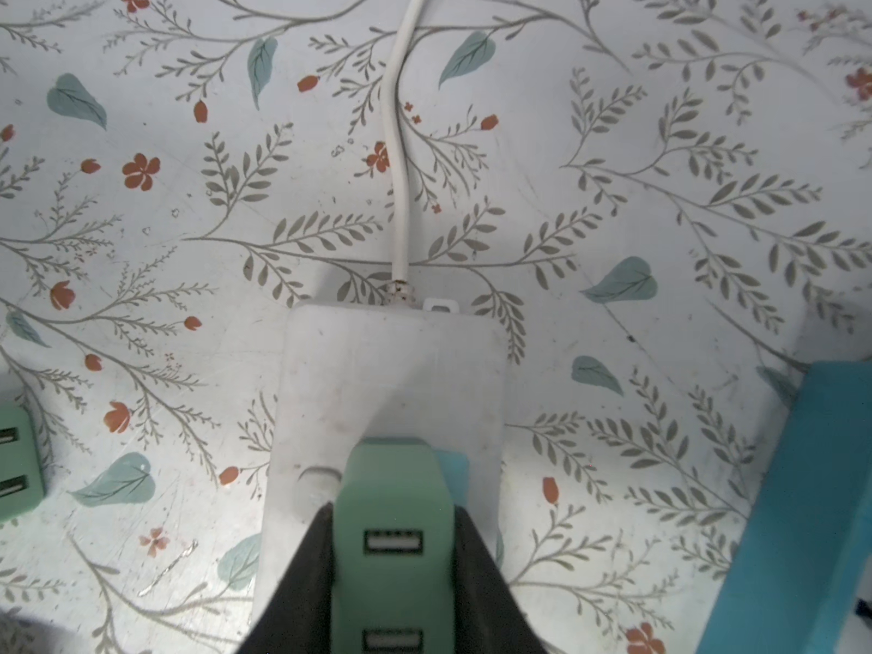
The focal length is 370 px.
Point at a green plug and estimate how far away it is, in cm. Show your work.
Pixel: (392, 481)
Edge pixels: (330, 546), (454, 546)
Span in pixels = 454 - 330 = 124 px
Actual span ≈ 2.6 cm
Depth = focal length * actual span / span in pixels = 370 * 2.6 / 124 = 7.8 cm
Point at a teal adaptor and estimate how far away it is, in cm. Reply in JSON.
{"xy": [393, 583], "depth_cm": 7.5}
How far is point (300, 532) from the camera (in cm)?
12.0
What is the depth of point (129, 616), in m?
0.15
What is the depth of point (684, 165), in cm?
16.3
